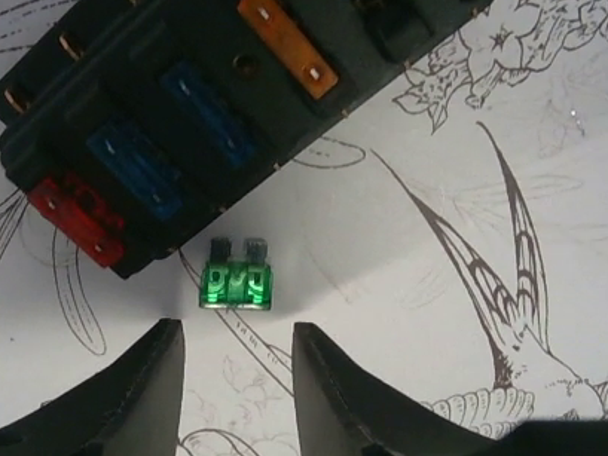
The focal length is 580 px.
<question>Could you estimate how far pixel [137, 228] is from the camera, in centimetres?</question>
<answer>approximately 10.5 cm</answer>
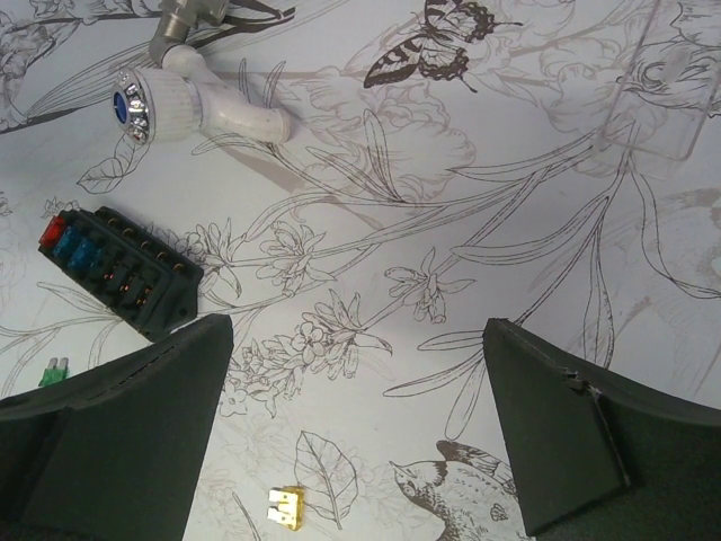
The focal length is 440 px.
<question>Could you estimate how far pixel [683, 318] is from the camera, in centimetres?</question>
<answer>approximately 19.6 cm</answer>
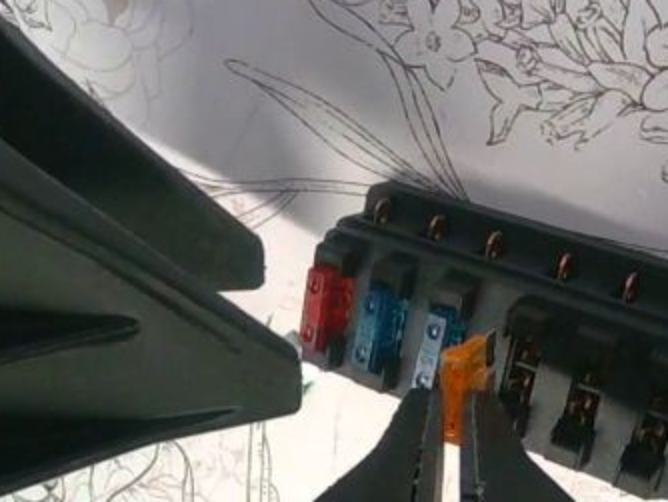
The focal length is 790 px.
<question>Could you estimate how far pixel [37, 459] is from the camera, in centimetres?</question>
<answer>approximately 13.9 cm</answer>
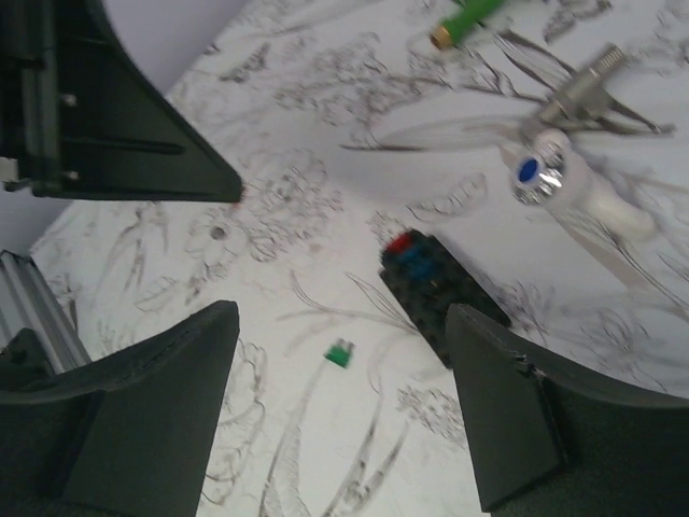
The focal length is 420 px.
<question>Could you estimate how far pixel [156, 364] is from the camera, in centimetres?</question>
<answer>approximately 8.7 cm</answer>
